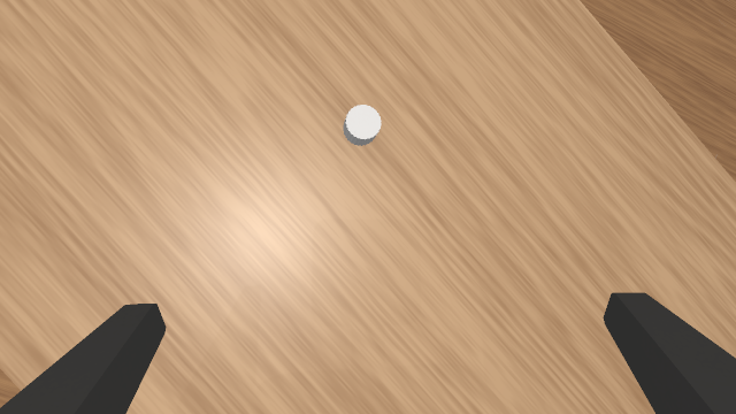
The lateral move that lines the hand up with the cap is 0.3 inches left.
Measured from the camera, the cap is 7.6 inches away.
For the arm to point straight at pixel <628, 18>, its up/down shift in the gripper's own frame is 1.4 inches up.
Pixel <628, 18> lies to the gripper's right.
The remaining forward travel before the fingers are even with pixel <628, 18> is 7.6 inches.
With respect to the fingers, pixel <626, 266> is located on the right.
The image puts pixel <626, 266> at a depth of 8.7 inches.
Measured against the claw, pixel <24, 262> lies left.
